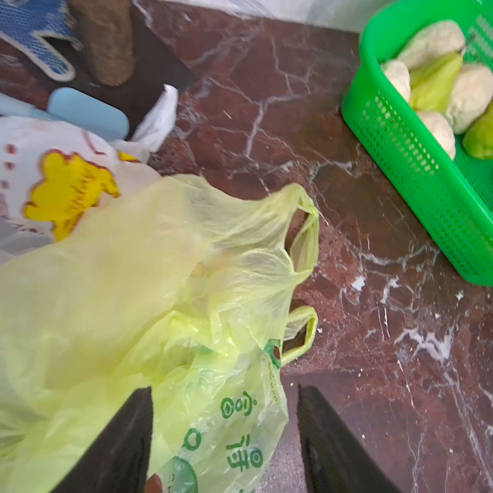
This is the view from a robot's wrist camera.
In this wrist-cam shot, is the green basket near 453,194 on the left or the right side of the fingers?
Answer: Right.
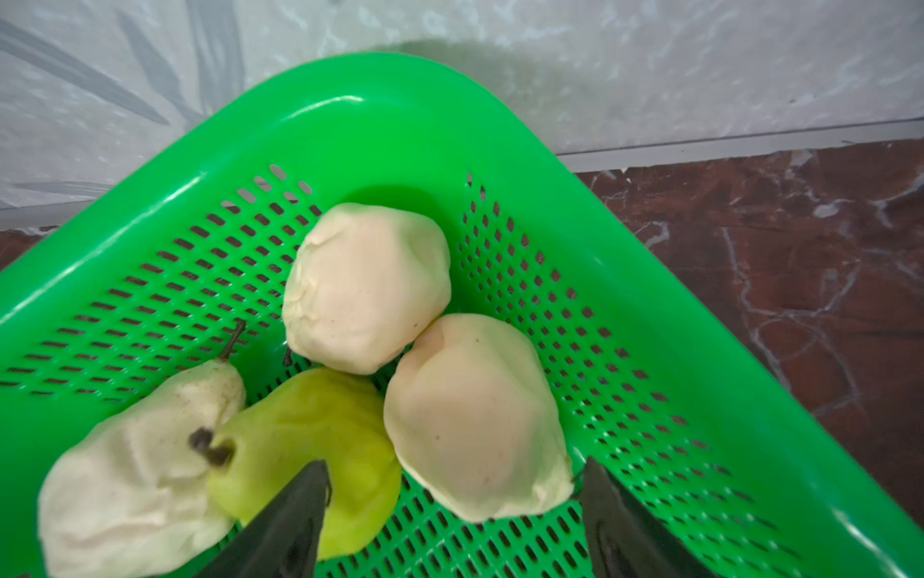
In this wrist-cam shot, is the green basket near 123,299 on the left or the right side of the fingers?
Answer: Left.
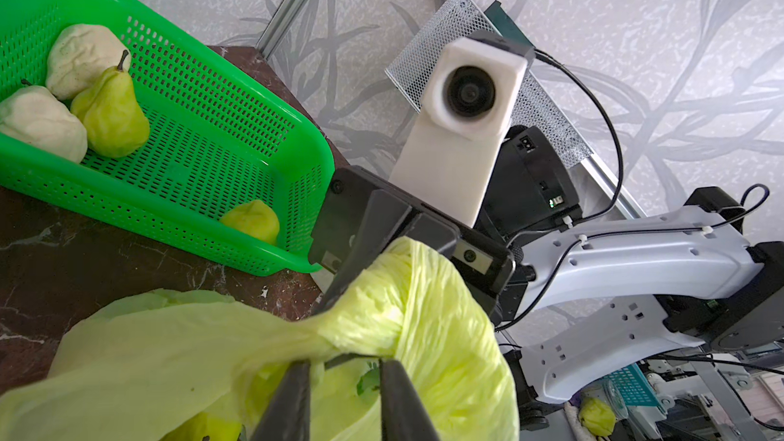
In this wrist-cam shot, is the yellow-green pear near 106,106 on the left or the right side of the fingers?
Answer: Left.
